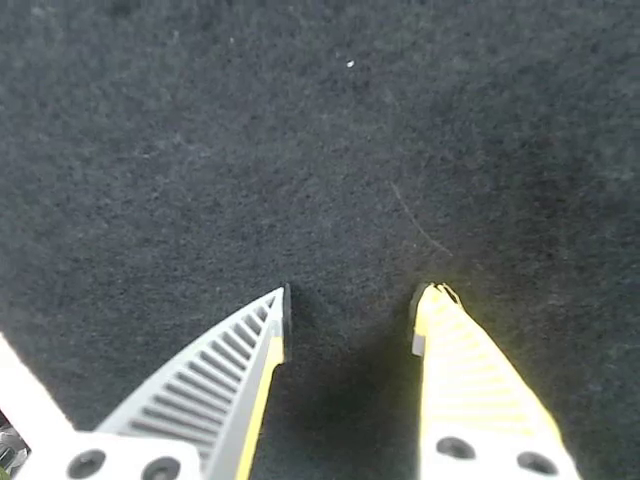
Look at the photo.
Input: I'm wondering how far pixel (102, 441) is from pixel (542, 48). I need it in centimeters. Round it. Just the number.
Output: 13
Input: please estimate depth for pixel (32, 88)
I need it in centimeters. Round it. Just the number.
Output: 13
Input: How far does pixel (289, 107) lie from the point of view of this shot (centimeters)? Round it. Just the number.
Output: 13
